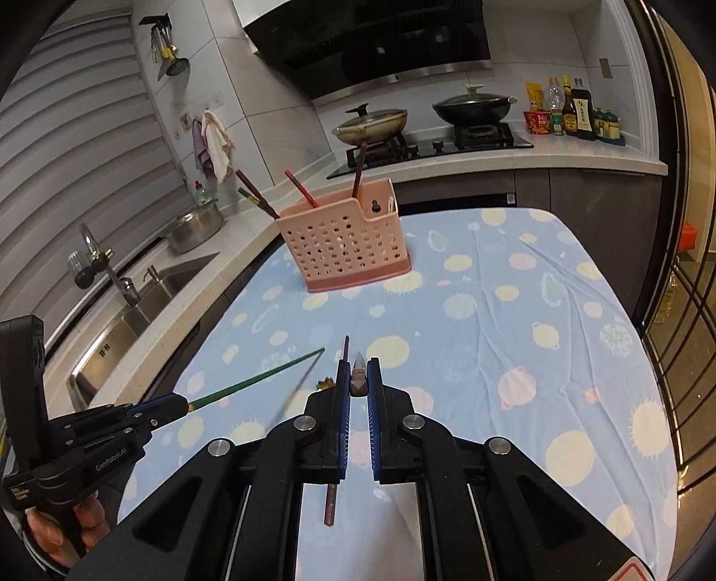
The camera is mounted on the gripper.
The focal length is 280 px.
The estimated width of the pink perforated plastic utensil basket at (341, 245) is 17.9 cm.
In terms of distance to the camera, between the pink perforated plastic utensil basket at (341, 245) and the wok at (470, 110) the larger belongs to the wok.
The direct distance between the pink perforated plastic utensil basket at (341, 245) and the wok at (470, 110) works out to 77.7 cm.
